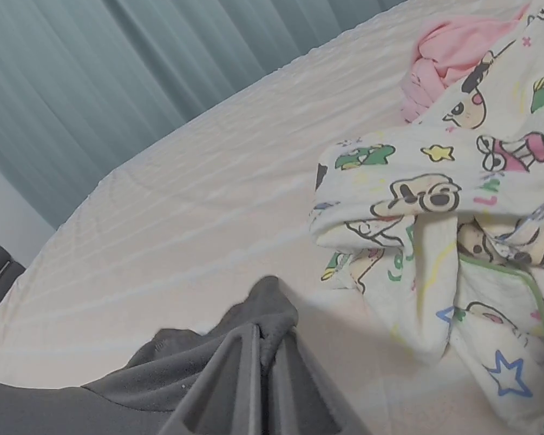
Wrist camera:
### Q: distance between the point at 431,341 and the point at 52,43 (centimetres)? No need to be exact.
Looks like 191 cm.

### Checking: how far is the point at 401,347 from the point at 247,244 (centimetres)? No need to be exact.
It comes to 18 cm.

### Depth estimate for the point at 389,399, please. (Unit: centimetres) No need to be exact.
About 13 cm.

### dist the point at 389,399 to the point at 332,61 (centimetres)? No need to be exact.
About 71 cm, straight-line.

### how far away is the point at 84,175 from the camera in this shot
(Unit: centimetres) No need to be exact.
I'd estimate 169 cm.

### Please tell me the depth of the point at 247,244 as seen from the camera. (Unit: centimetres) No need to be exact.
Somewhere near 29 cm.

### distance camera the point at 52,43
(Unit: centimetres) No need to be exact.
110 cm.

